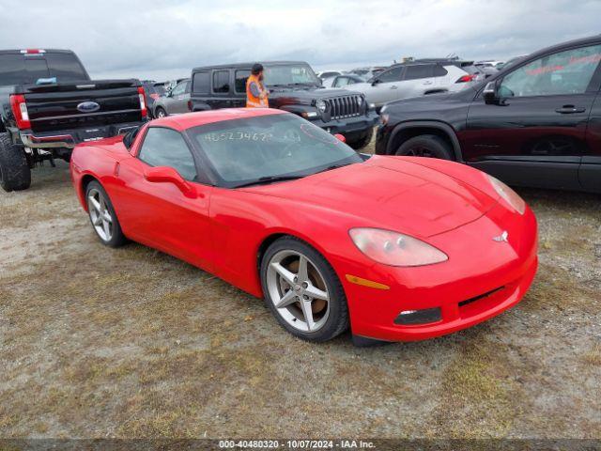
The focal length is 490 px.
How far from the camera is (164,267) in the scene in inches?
174

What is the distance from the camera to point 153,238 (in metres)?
4.12

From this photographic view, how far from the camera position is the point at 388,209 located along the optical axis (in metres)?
2.86

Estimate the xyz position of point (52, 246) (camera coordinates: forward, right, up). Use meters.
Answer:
(5.23, -2.66, -0.23)

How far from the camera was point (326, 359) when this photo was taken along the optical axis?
2.85m

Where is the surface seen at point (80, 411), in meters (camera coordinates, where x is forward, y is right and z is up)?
(2.59, -1.16, -0.98)

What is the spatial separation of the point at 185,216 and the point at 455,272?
78.2 inches

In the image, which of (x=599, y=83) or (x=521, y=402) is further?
(x=599, y=83)

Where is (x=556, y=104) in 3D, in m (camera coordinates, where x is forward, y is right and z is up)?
(4.73, 2.48, 1.17)

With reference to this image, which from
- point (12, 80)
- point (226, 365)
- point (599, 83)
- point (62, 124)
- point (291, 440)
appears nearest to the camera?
point (291, 440)

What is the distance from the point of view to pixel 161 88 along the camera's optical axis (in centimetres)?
2478

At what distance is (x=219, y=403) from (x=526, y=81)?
4.45 metres

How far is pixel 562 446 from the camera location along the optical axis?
2129 mm

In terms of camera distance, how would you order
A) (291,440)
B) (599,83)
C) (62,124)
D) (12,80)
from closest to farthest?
(291,440)
(599,83)
(62,124)
(12,80)

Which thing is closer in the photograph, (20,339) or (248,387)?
(248,387)

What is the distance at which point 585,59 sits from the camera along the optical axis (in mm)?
4672

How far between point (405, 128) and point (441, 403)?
409 cm

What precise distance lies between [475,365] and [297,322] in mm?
1066

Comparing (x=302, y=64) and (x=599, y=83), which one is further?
(x=302, y=64)

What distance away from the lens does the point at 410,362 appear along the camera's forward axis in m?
2.79

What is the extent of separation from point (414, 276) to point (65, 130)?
6329 millimetres

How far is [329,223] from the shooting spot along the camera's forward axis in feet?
8.91

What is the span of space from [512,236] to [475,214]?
0.24 meters
